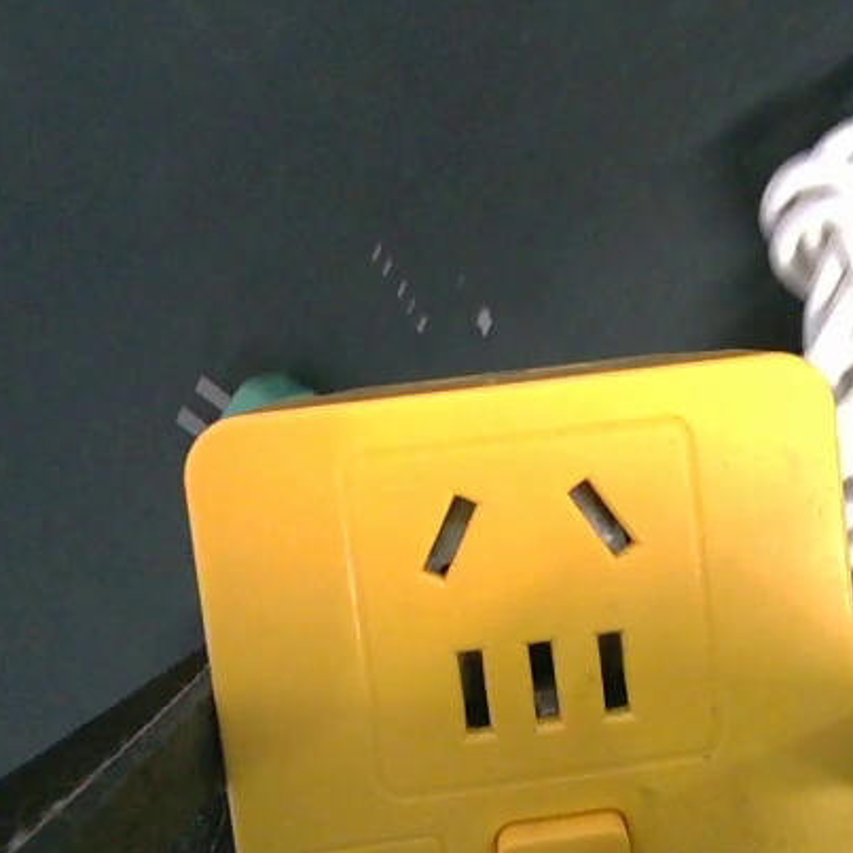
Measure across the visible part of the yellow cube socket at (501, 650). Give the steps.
Actual size ≈ 5.6 cm
Endpoints: (215, 679), (851, 616)
Apparent size = √((851 − 215)² + (679 − 616)²) = 639 px
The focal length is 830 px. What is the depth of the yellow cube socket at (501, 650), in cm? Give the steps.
Depth = focal length × actual size / apparent size = 830 × 5.6 / 639 = 7.3 cm
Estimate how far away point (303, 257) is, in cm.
26.8
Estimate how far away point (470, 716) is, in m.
0.072
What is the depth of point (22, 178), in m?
0.287
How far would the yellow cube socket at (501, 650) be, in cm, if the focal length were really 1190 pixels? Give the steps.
Depth = focal length × actual size / apparent size = 1190 × 5.6 / 639 = 10.4 cm
